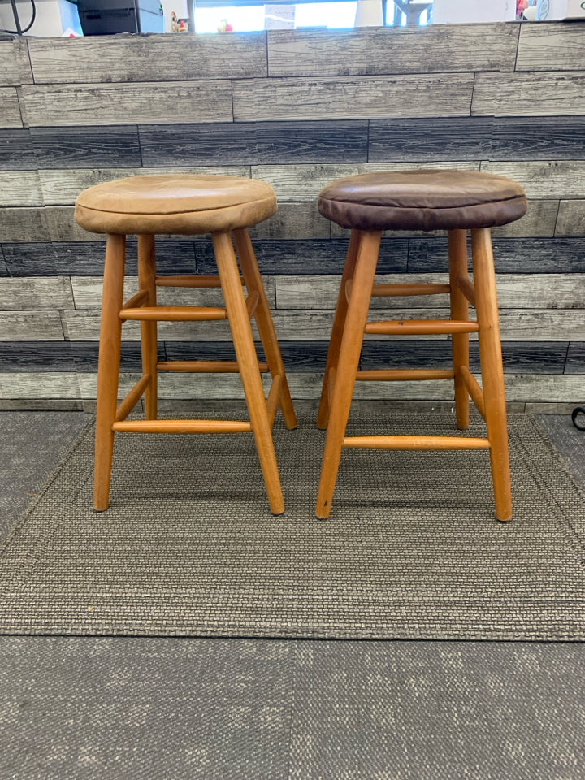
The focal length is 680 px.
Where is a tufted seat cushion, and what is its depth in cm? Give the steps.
Location: (422, 201)
Opposite edges: (318, 201), (525, 199)
Size in the image = √((525 - 318)² + (201 - 199)²) = 207 px
Physical size ≈ 34.9 cm
Depth = focal length × physical size / size in the image = 680 × 34.9 / 207 = 114.6 cm
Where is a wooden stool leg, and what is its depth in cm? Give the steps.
Location: (348, 367)
Opposite edges: (322, 518), (373, 231)
Size in the image = √((373 - 322)² + (518 - 231)²) = 291 px
Physical size ≈ 54.1 cm
Depth = focal length × physical size / size in the image = 680 × 54.1 / 291 = 126.4 cm
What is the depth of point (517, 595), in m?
1.175
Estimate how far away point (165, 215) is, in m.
1.134
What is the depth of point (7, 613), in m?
1.163
